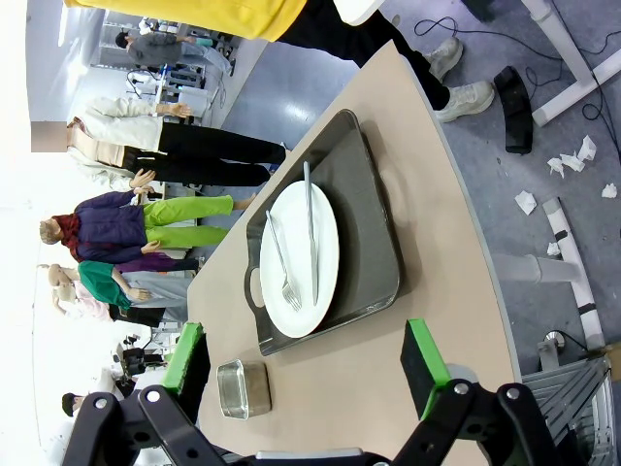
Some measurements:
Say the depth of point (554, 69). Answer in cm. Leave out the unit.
96.2

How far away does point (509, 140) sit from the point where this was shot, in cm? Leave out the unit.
112.3

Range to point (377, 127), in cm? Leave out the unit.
46.7

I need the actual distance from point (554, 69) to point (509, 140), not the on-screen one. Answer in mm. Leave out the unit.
344

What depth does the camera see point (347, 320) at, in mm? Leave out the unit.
453

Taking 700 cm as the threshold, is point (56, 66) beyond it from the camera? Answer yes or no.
No

